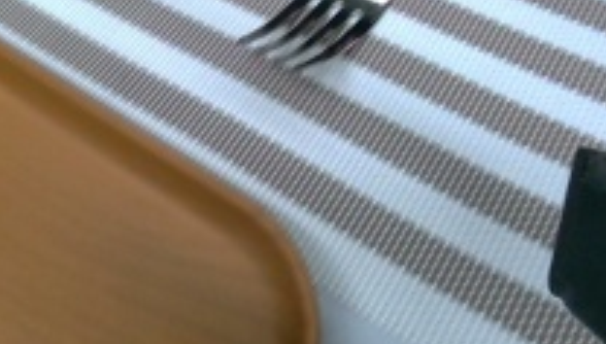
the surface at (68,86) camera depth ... 160 mm.
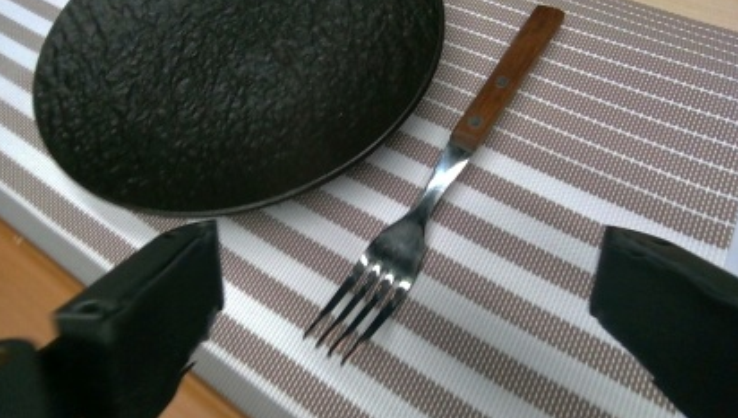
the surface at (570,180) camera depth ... 172 mm.
